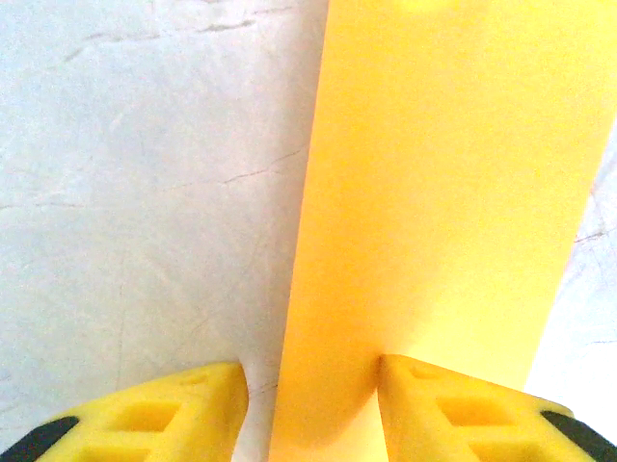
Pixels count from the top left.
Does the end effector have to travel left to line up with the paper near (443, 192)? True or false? false
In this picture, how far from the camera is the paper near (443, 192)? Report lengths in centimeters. 9.1 cm
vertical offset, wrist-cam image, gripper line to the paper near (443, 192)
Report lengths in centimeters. 4.1 cm up
